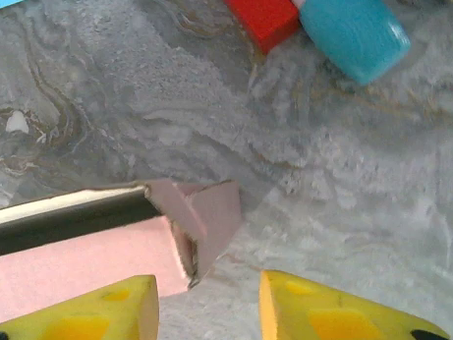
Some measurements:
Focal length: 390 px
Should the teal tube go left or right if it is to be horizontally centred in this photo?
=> left
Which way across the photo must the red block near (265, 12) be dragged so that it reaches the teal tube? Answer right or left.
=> right
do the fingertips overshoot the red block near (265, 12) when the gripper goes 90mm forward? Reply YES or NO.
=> NO
